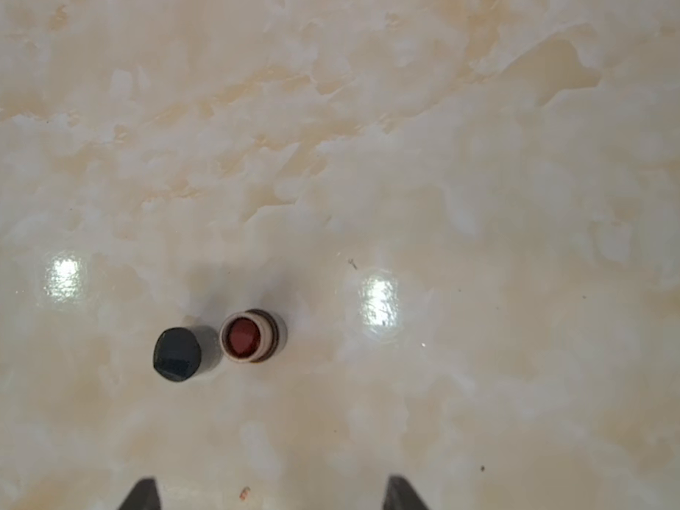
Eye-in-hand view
Camera-to-pixel x=323, y=429 range? Use a full sentence.
Answer: From where the picture was taken, pixel x=323, y=429 is about 22.7 cm away.
Measure the straight-line distance from pixel x=263, y=149 to pixel x=135, y=131. Use a full sentence.
Answer: Pixel x=135, y=131 lies at a distance from pixel x=263, y=149 of about 6.9 cm.
What's the camera's distance to pixel x=615, y=79? Use a full sentence.
Answer: Judging by eye, pixel x=615, y=79 is 24.9 cm from the camera.
Measure how far pixel x=615, y=79 and pixel x=248, y=421 are from each other. Use a full sentence.
Answer: Going straight from pixel x=615, y=79 to pixel x=248, y=421 covers 22.7 cm.
Give the depth of pixel x=74, y=309 relative to the camera. Use a full sentence.
Answer: Pixel x=74, y=309 has a depth from the camera of 23.3 cm.
In this image, is pixel x=263, y=149 over 57 cm away from the camera?
Answer: No
Calculate the distance from pixel x=323, y=429 to pixel x=74, y=309. Use a full sentence.
Answer: Measured in 3D, the distance from pixel x=323, y=429 to pixel x=74, y=309 is 13.3 cm.
